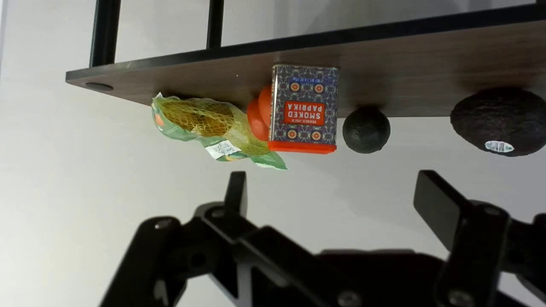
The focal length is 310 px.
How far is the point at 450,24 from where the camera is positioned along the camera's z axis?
0.682 feet

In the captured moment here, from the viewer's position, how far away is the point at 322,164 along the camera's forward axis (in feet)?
2.19

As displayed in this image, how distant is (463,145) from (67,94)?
1200 mm

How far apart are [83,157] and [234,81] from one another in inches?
35.32

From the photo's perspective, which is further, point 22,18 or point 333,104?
point 22,18

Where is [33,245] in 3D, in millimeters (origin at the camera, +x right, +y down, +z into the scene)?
(-852, 321, 1104)

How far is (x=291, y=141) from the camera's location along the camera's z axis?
0.29 m

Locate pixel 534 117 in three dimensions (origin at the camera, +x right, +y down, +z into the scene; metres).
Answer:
(0.241, -0.034, 0.291)

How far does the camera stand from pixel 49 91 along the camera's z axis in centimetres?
114.0

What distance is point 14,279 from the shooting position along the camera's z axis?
1.12 meters

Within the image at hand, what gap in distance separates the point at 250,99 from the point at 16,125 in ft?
4.08

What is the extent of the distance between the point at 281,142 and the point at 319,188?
40.2 centimetres

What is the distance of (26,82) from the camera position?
121.5 cm

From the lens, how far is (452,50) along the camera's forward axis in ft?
0.78

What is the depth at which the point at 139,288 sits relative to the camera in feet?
0.26

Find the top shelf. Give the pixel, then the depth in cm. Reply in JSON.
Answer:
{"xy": [409, 78], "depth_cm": 30.8}

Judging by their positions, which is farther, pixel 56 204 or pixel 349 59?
pixel 56 204

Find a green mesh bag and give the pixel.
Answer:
[198, 119]

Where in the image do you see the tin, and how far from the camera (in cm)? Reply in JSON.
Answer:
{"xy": [304, 111], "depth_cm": 28.7}

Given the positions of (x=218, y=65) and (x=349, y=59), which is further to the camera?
(x=218, y=65)
